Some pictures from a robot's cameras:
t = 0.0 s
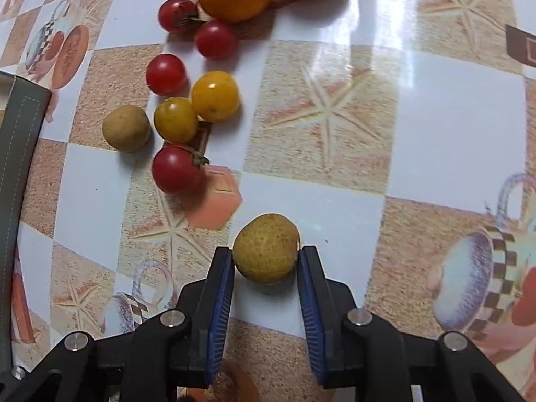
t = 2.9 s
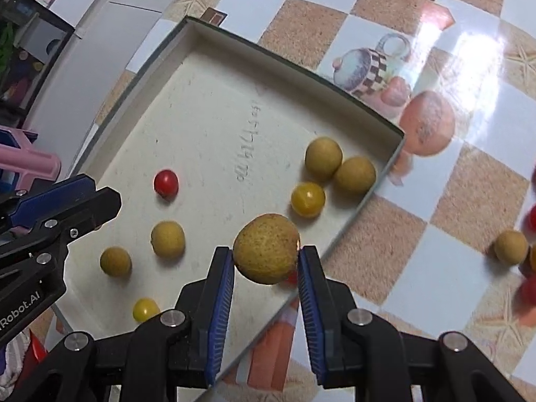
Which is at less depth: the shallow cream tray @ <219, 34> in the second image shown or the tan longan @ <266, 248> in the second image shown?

The tan longan is closer.

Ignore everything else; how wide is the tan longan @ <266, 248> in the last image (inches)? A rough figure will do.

That'd be about 1 inch.

